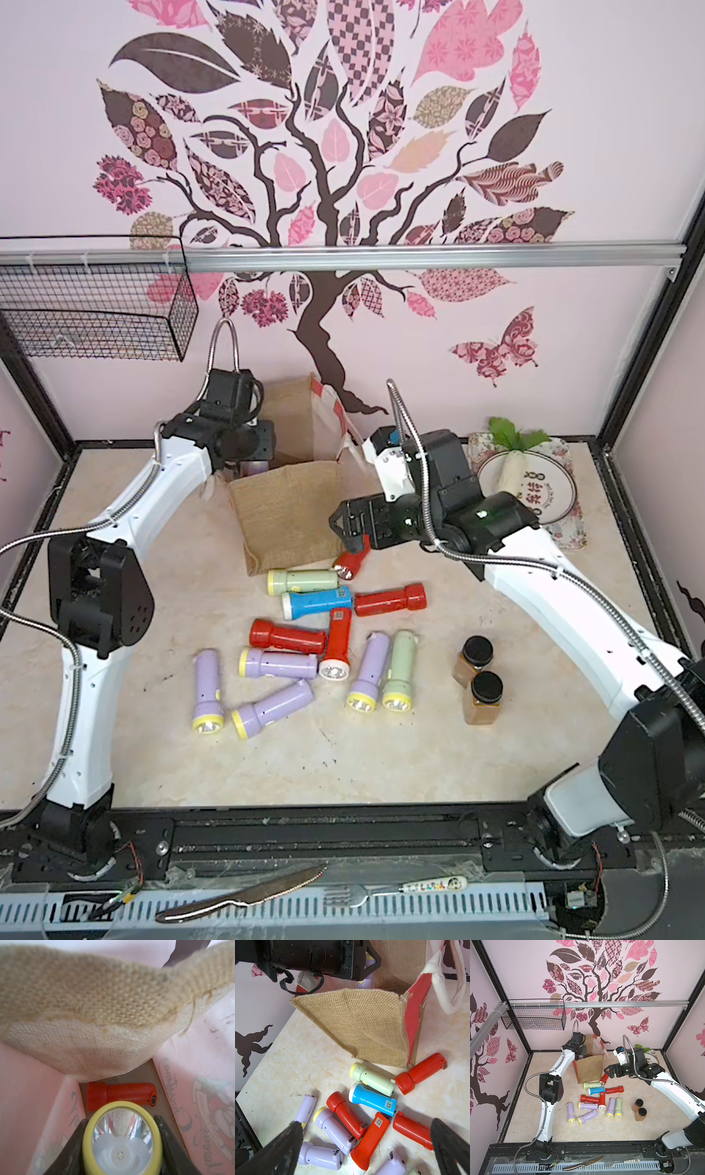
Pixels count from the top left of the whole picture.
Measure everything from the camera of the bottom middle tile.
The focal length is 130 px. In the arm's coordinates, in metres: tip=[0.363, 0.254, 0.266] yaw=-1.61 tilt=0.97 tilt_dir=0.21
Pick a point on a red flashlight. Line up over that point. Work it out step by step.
Red flashlight: at (412, 1131)
Going straight down, the gripper lands at: (402, 1125)
Offset right in the image ≈ 0.021 m
Offset up in the image ≈ -0.009 m
Image right, in the arm's axes = (cos(yaw), sin(yaw)) = (cos(-1.61), sin(-1.61)) = (-0.039, -0.999)
Image up, in the arm's axes = (-sin(yaw), cos(yaw)) = (0.999, -0.039)
Move = offset right × image right + offset up × image up = 0.021 × (-0.039, -0.999) + (-0.009) × (0.999, -0.039) = (-0.010, -0.021) m
New position = tip + move = (0.363, 0.254) + (-0.010, -0.021) = (0.353, 0.233) m
Distance to move = √((-0.010)² + (-0.021)²) = 0.023 m
Lined up before the move (within 0.02 m)? 0.023 ≥ 0.02, so no
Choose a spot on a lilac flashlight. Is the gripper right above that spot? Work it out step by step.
Lilac flashlight: at (307, 1109)
Going straight down, the gripper lands at: (402, 1125)
Offset right in the image ≈ -0.264 m
Offset up in the image ≈ 0.036 m
Image right, in the arm's axes = (cos(yaw), sin(yaw)) = (cos(-1.61), sin(-1.61)) = (-0.039, -0.999)
Image up, in the arm's axes = (-sin(yaw), cos(yaw)) = (0.999, -0.039)
Move = offset right × image right + offset up × image up = -0.264 × (-0.039, -0.999) + 0.036 × (0.999, -0.039) = (0.046, 0.262) m
New position = tip + move = (0.363, 0.254) + (0.046, 0.262) = (0.409, 0.516) m
Distance to move = √(0.046² + 0.262²) = 0.266 m
Lined up (within 0.02 m)? 0.266 ≥ 0.02, so no
